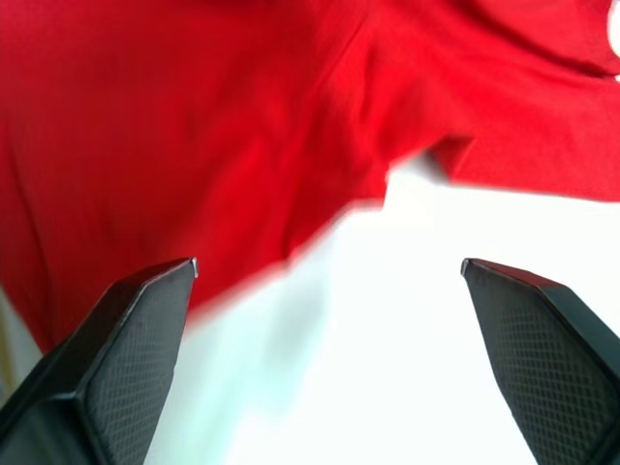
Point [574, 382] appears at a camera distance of 2.4in.
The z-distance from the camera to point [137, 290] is 2.8in.
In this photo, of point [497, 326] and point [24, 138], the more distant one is point [24, 138].
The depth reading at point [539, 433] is 2.8in.
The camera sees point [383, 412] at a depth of 5.6in.
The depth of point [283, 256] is 5.4in.
